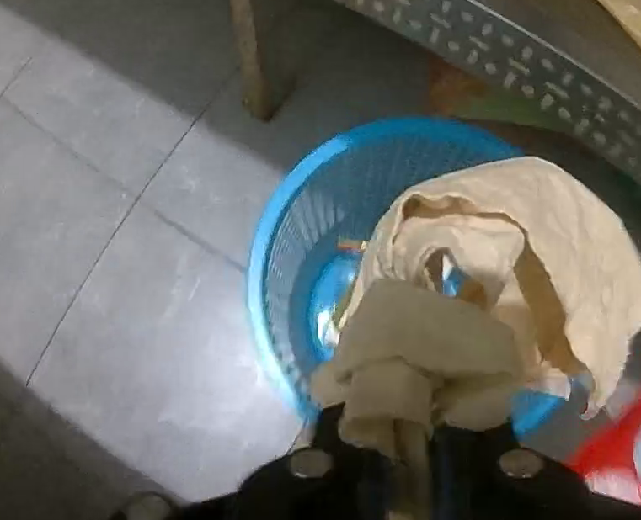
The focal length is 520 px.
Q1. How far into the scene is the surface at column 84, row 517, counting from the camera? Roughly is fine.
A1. 47 centimetres.

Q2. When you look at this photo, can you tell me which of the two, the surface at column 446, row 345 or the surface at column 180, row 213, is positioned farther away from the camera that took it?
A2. The surface at column 180, row 213.

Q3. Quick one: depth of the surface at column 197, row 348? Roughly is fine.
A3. 53 centimetres.

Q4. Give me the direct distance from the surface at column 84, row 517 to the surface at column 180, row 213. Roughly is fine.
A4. 36 centimetres.

